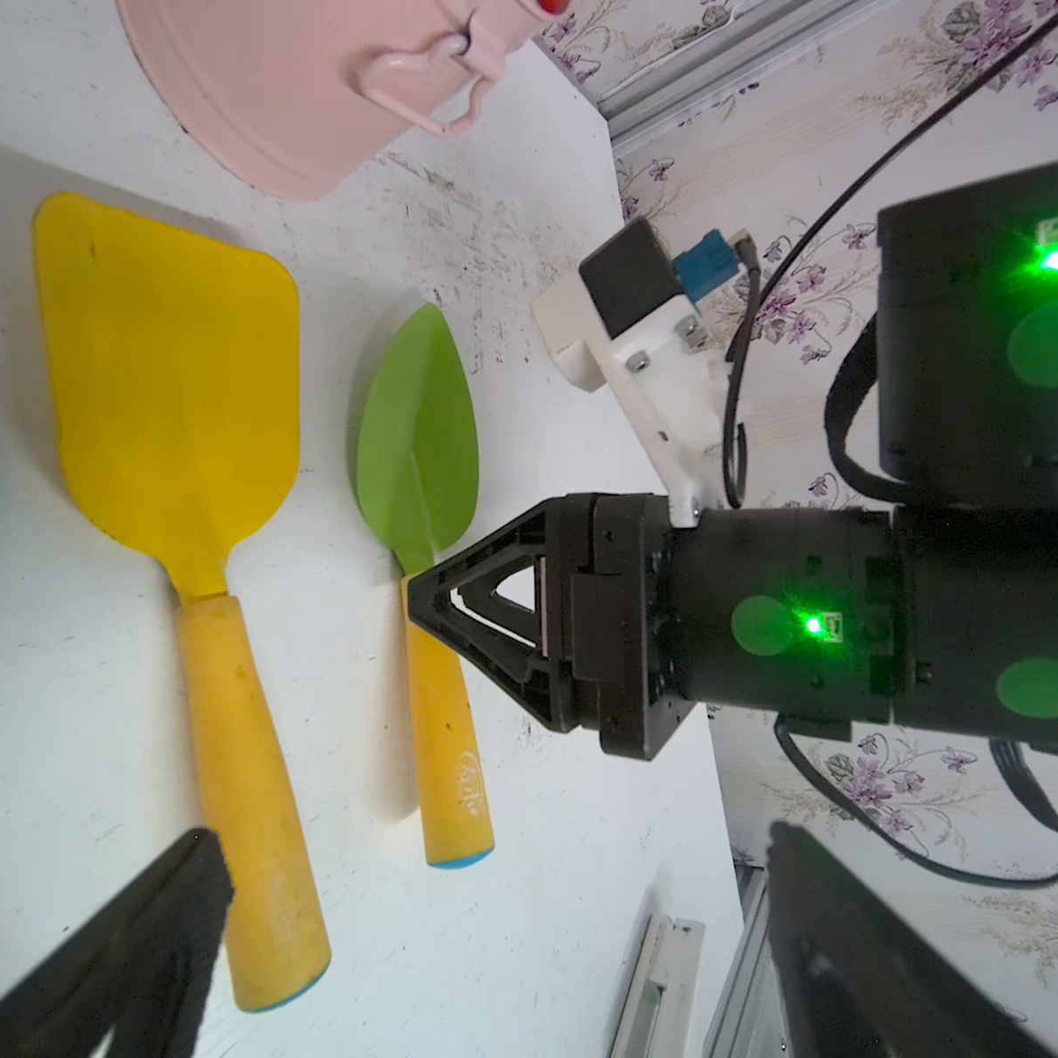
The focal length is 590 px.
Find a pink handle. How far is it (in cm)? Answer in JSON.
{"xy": [468, 49], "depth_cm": 16.7}
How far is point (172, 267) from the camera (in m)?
0.17
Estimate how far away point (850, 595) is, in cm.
15.2
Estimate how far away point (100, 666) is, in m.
0.16
